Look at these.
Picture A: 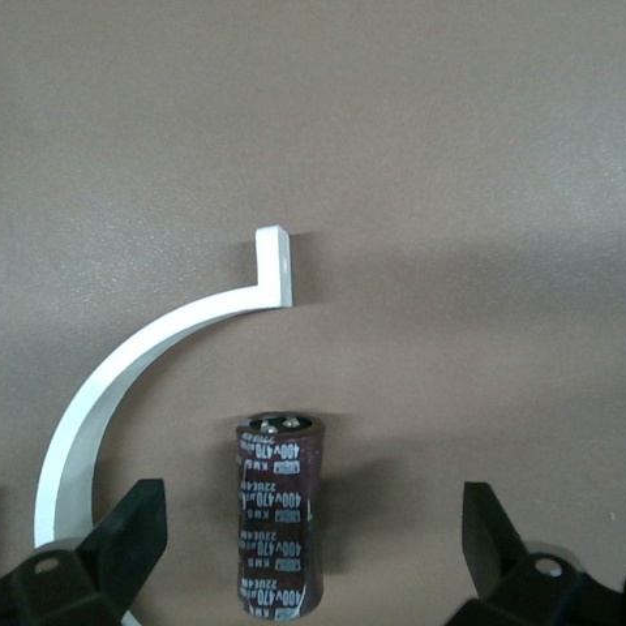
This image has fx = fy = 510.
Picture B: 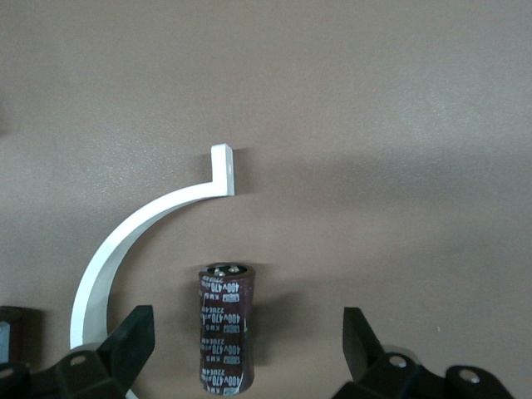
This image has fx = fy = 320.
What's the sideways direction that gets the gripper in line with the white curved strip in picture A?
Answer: left
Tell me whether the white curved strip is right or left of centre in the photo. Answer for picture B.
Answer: left
